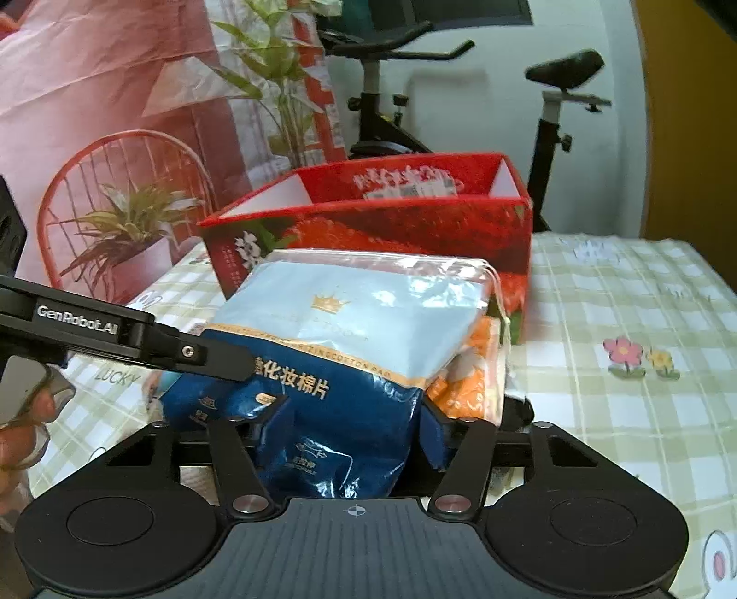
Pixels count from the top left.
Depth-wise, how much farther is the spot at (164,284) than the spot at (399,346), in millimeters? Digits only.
404
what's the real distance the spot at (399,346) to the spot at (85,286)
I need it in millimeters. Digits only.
638
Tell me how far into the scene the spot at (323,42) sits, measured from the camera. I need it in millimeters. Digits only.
818
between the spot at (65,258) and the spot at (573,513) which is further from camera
spot at (65,258)
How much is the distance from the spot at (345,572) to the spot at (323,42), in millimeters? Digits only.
1205
